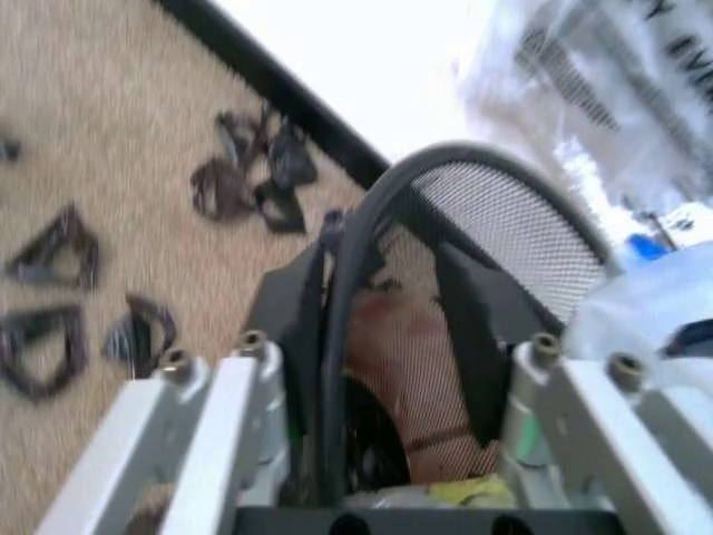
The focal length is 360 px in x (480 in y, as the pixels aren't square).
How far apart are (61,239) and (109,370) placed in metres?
0.099

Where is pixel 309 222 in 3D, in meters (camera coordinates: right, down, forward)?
(-0.056, -0.042, 0.445)

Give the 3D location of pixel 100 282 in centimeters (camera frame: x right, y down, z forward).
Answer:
(-22.5, 1.0, 31.7)

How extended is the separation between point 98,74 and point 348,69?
10.41 inches

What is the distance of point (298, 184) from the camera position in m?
0.455

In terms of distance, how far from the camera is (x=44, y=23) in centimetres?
36.7

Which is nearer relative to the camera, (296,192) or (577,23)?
(577,23)

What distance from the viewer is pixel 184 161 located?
0.393m

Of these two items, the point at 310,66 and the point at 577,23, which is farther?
the point at 310,66

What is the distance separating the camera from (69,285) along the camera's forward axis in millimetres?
305

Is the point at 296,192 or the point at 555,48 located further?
the point at 296,192

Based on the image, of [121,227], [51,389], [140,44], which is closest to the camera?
[51,389]

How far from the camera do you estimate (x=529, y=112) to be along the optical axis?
34.2 centimetres

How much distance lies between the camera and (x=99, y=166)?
34.8 centimetres

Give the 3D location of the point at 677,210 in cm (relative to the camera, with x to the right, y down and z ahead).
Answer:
(28.5, -3.8, 31.9)

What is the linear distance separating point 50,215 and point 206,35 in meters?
0.235

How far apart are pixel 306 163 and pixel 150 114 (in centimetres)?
17.9

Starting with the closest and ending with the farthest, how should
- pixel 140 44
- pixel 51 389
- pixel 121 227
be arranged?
pixel 51 389, pixel 121 227, pixel 140 44

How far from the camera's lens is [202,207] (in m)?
0.386

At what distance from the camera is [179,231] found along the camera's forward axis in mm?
367

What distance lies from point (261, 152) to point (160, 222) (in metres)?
0.135

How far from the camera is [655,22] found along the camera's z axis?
10.64 inches

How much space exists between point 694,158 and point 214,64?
0.495 m
